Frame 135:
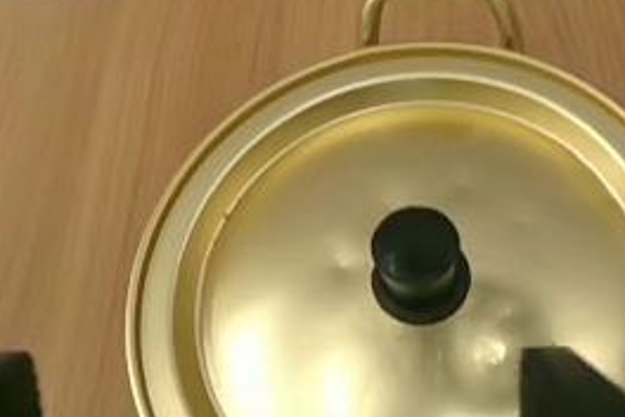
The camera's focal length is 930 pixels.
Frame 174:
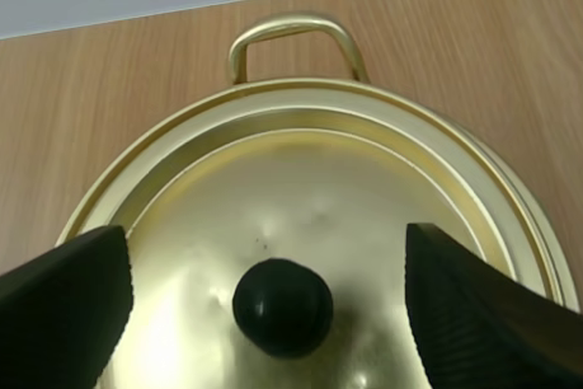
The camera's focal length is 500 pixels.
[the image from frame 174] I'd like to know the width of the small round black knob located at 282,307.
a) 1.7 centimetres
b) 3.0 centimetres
b
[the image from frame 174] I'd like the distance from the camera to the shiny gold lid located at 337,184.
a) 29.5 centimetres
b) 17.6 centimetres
b
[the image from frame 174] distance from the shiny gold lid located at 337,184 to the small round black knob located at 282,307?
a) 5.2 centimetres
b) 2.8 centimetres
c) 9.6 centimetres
a
